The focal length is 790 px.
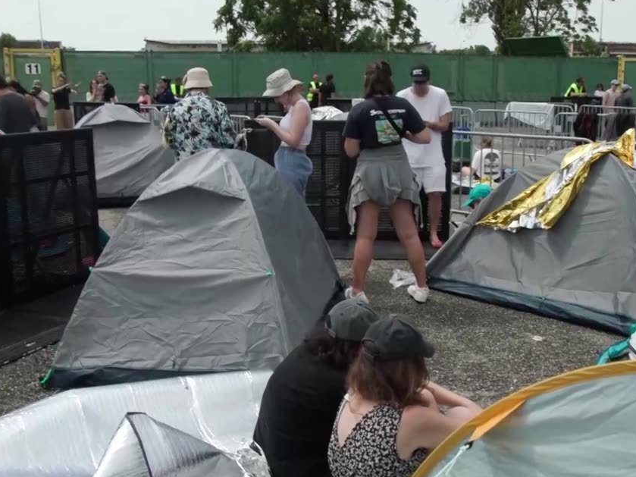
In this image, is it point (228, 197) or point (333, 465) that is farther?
point (228, 197)

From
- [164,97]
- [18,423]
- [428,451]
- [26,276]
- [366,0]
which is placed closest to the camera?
[428,451]

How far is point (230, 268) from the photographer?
4666mm

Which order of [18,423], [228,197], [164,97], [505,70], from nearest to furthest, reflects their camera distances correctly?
[18,423], [228,197], [164,97], [505,70]

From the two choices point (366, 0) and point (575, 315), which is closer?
point (575, 315)

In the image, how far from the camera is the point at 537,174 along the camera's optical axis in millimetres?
5825

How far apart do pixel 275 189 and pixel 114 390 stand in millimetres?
1673

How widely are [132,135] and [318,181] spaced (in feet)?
12.0

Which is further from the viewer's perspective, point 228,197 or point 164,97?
point 164,97

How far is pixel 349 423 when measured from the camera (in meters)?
2.64

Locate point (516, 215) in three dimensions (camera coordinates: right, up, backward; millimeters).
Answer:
(1474, 169, -5778)

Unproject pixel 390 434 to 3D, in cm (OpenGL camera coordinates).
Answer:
(24, -63, -254)

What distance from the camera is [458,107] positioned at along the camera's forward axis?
42.3 feet

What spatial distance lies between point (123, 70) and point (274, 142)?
16.1 meters

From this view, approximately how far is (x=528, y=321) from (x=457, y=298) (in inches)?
27.4

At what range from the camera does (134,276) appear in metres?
4.68

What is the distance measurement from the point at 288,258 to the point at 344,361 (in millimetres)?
2061

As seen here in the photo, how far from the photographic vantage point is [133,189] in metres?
10.2

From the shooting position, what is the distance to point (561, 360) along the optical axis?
4819 mm

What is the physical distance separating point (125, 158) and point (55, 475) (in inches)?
281

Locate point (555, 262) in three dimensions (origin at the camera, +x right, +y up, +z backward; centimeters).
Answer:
(172, -17, -562)

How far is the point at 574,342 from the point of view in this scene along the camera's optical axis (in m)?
5.13

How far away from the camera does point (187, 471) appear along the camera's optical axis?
316cm
